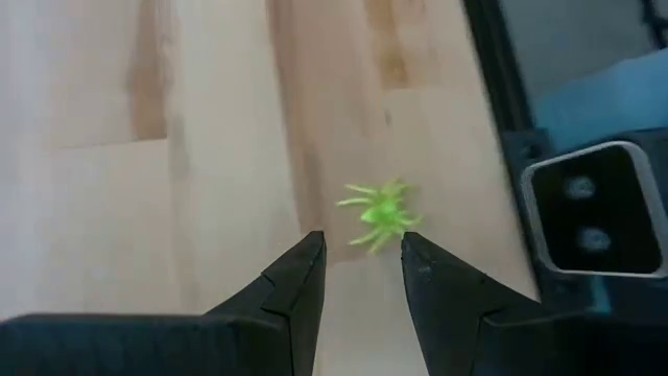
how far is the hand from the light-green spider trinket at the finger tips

Around 2.9cm

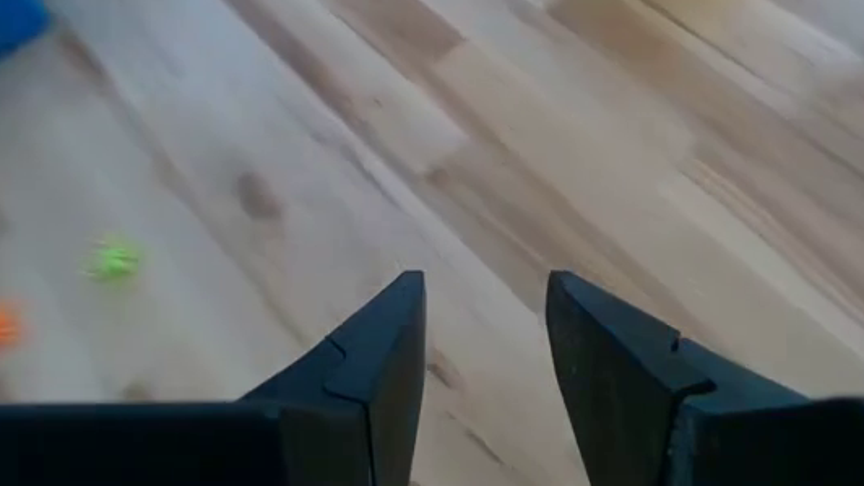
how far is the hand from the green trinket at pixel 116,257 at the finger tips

Around 26.1cm

